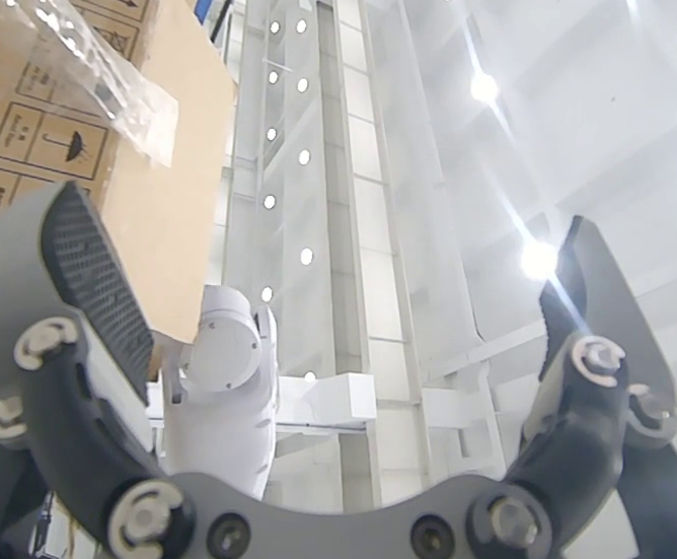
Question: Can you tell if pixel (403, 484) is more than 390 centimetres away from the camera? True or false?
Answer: True.

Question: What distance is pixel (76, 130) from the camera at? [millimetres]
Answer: 234 millimetres.

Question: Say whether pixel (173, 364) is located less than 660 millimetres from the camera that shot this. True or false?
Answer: True.

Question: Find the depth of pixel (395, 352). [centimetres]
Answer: 790.3 centimetres.

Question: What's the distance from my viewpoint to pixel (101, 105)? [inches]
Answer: 9.3 inches.

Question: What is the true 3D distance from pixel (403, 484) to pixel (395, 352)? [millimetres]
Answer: 1822 millimetres.

